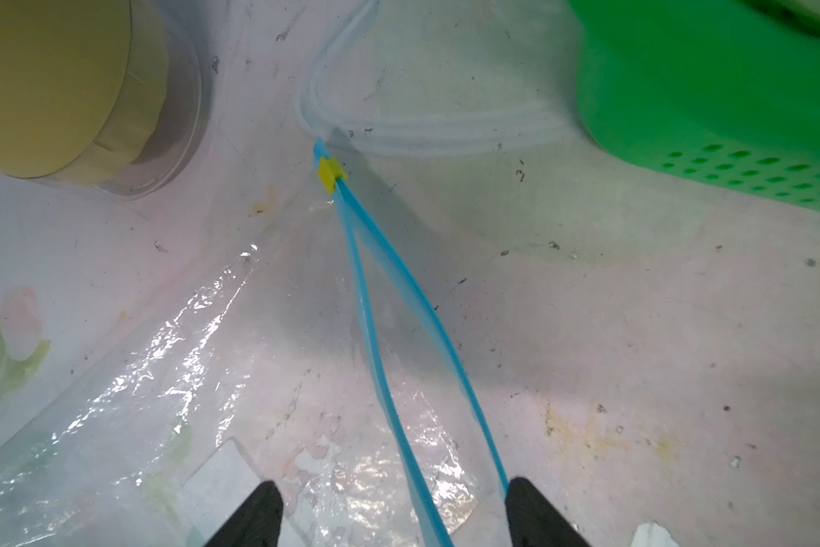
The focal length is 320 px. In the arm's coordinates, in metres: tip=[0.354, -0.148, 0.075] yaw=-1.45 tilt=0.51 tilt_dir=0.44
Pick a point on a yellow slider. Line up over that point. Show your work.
Yellow slider: at (329, 171)
Where the gripper would land: (416, 412)
Offset right in the image ~ -0.041 m
Offset up in the image ~ 0.110 m
Image right, in the arm's axes = (cos(yaw), sin(yaw)) = (cos(-1.45), sin(-1.45)) = (0.121, -0.993)
Image up, in the arm's axes = (-sin(yaw), cos(yaw)) = (0.993, 0.121)
Move = offset right * image right + offset up * image up = -0.041 * (0.121, -0.993) + 0.110 * (0.993, 0.121) = (0.104, 0.054) m
Goal = tip + move = (0.354, -0.148) + (0.104, 0.054) = (0.458, -0.094) m
Length of the move = sqrt(0.104**2 + 0.054**2) = 0.117 m
Lined up before the move (within 0.02 m)? 0.117 >= 0.02, so no
